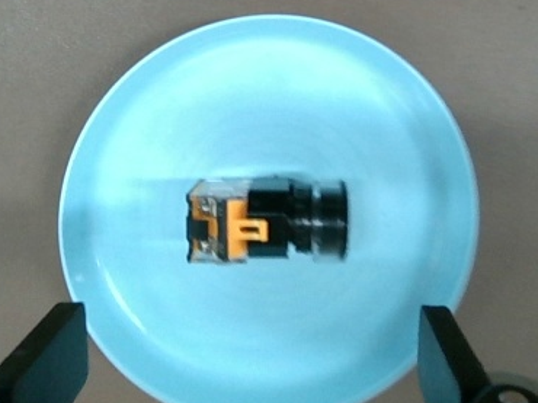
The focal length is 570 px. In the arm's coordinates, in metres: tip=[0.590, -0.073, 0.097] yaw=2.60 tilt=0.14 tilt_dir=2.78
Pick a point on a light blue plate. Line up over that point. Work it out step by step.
Light blue plate: at (111, 191)
Going straight down, the gripper lands at: (241, 267)
Offset right in the picture ~ -0.056 m
Offset up in the picture ~ 0.028 m
Picture right, in the arm's axes = (cos(yaw), sin(yaw)) = (cos(2.60), sin(2.60)) = (-0.857, 0.516)
Picture up, in the arm's axes = (-sin(yaw), cos(yaw)) = (-0.516, -0.857)
Move = offset right * picture right + offset up * picture up = -0.056 * (-0.857, 0.516) + 0.028 * (-0.516, -0.857) = (0.034, -0.053) m
New position = tip + move = (0.590, -0.073) + (0.034, -0.053) = (0.624, -0.126) m
Distance to move = sqrt(0.034**2 + (-0.053)**2) = 0.063 m
Lined up already (within 0.02 m)? 0.063 >= 0.02, so no
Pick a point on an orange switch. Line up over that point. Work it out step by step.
Orange switch: at (266, 221)
Going straight down, the gripper lands at: (241, 267)
Offset right in the picture ~ 0.011 m
Offset up in the picture ~ 0.019 m
Picture right, in the arm's axes = (cos(yaw), sin(yaw)) = (cos(2.60), sin(2.60)) = (-0.857, 0.516)
Picture up, in the arm's axes = (-sin(yaw), cos(yaw)) = (-0.516, -0.857)
Move = offset right * picture right + offset up * picture up = 0.011 * (-0.857, 0.516) + 0.019 * (-0.516, -0.857) = (-0.019, -0.011) m
New position = tip + move = (0.590, -0.073) + (-0.019, -0.011) = (0.571, -0.084) m
Distance to move = sqrt((-0.019)**2 + (-0.011)**2) = 0.022 m
Lined up already (within 0.02 m)? 0.022 >= 0.02, so no
